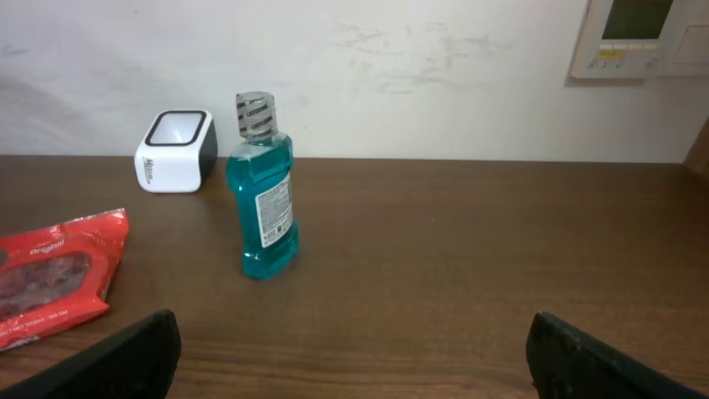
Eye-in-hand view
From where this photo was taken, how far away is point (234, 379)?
266 mm.

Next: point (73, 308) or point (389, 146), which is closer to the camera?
Point (73, 308).

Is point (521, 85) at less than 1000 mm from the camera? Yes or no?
Yes.

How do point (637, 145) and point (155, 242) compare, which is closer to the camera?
Point (155, 242).

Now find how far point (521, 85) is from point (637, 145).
241 mm.

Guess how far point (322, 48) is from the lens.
546 mm.

